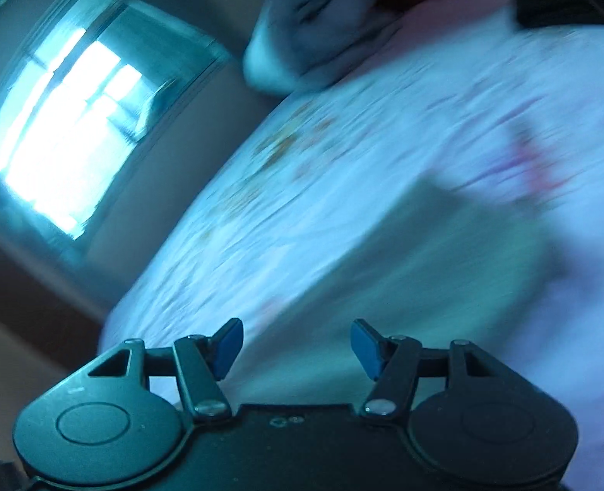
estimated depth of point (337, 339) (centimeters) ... 22
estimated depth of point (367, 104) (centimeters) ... 46
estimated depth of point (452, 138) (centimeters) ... 26
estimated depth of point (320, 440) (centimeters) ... 5
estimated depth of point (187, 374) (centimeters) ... 7
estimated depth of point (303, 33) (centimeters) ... 64
